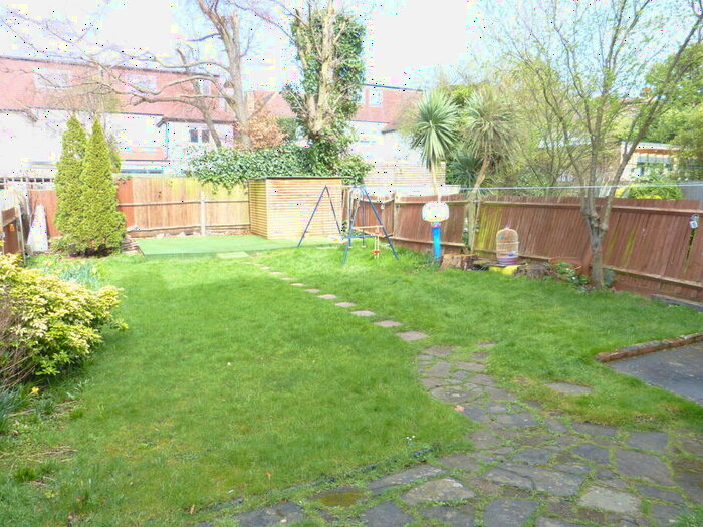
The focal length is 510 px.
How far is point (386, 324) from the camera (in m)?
6.39
